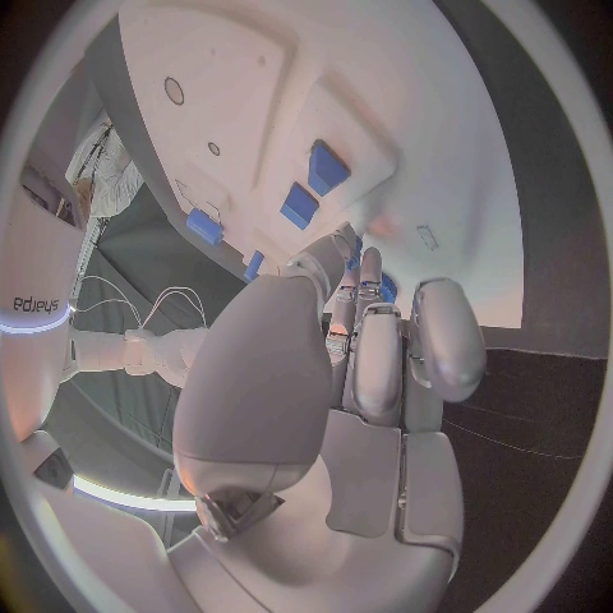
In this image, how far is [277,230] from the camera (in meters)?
0.180

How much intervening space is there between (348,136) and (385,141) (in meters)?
0.018

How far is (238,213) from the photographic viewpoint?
7.70 inches

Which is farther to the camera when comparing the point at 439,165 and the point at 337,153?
the point at 337,153

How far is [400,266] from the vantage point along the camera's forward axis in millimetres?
126

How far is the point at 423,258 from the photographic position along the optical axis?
0.106 m

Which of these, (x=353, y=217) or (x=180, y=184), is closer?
(x=353, y=217)

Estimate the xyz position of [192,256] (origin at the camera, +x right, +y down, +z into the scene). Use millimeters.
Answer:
(-866, -304, 1081)

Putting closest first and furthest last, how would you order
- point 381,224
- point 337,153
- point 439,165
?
point 439,165 → point 337,153 → point 381,224

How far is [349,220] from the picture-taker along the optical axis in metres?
0.119

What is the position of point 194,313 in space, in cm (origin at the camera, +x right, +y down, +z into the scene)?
(-89.1, 3.7, 116.8)

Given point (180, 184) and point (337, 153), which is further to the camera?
point (180, 184)

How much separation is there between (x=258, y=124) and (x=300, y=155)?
3.1 cm

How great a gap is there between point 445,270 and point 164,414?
5.249ft

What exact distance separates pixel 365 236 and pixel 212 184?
0.171m

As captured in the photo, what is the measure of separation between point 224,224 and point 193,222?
5.9 centimetres

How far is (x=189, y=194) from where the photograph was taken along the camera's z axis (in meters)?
0.172

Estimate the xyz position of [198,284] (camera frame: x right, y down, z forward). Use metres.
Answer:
(-0.827, -0.140, 1.128)

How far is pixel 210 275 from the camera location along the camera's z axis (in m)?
1.126

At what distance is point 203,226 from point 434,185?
30.7 cm

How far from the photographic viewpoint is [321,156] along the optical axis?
76 mm

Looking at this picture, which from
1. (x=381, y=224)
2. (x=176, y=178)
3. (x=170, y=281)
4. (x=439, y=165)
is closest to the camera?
(x=439, y=165)

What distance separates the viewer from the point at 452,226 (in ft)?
0.244
